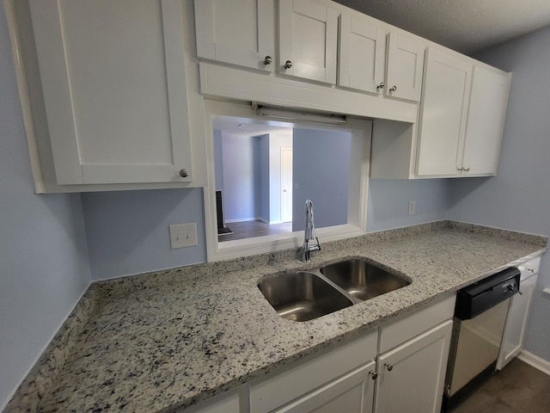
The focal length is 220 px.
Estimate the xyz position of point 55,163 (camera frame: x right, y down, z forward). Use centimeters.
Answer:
(-63, -12, 64)

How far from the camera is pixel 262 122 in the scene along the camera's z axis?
125 centimetres

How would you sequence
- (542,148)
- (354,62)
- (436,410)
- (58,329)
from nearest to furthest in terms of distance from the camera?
(58,329) → (354,62) → (436,410) → (542,148)

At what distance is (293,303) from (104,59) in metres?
1.31

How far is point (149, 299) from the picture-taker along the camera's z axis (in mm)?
975

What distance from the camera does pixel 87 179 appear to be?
26.5 inches

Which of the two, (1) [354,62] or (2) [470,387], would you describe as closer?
(1) [354,62]

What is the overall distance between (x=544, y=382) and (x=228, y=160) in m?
6.29

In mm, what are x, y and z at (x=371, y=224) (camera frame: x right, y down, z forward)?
(736, 141, 1703)

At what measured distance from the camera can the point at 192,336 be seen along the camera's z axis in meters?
0.76

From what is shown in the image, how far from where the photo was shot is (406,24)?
1.48 meters

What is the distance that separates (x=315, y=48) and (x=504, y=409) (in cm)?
241

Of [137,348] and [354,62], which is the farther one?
[354,62]

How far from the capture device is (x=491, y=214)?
189cm

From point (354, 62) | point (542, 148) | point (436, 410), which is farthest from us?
point (542, 148)

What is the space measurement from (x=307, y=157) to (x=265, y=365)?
304 cm

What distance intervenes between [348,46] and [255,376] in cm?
135

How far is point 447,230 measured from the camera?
82.1 inches

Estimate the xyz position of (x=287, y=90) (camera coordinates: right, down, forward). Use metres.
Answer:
(0.05, -0.49, 0.95)

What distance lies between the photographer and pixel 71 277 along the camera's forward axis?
80cm

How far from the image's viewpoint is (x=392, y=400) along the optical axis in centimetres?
104

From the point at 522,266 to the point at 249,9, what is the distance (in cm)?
217

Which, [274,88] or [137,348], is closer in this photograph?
[137,348]
